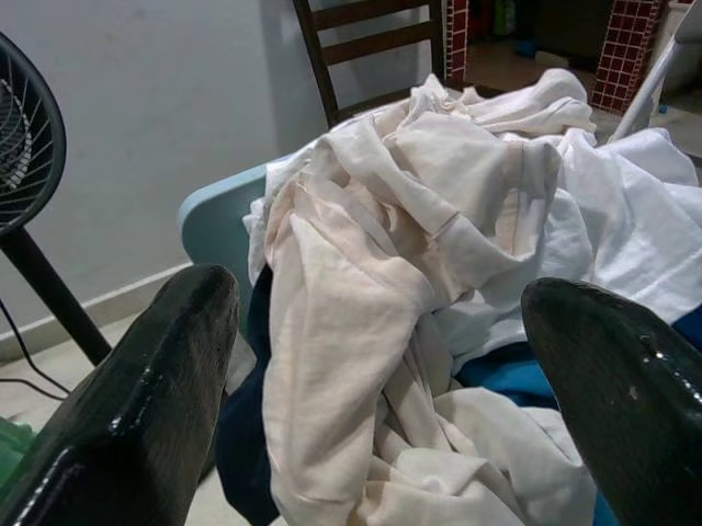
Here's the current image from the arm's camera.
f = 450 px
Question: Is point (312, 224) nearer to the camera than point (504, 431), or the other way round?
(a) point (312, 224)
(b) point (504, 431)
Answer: (b)

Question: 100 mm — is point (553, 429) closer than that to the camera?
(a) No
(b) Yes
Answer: (a)

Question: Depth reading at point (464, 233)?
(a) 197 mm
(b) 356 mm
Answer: (a)

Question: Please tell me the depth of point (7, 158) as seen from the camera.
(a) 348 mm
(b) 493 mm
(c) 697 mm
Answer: (b)

